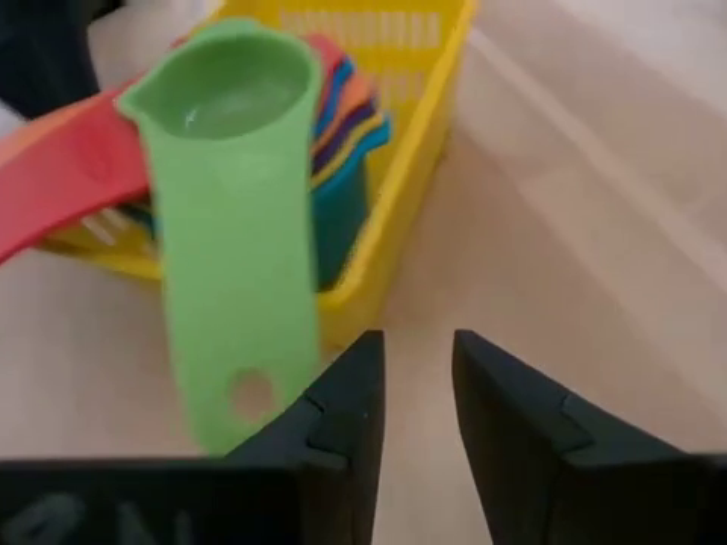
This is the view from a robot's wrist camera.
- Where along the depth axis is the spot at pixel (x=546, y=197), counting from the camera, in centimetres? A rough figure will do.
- About 19 cm.
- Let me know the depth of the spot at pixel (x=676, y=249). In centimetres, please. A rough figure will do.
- The camera is 17 cm from the spot at pixel (x=676, y=249).
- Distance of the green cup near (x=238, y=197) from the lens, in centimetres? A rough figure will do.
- About 11 cm from the camera.
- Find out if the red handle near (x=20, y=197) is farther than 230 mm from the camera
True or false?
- false
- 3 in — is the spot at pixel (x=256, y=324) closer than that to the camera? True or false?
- false
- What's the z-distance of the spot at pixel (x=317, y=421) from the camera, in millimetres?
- Roughly 65 mm.
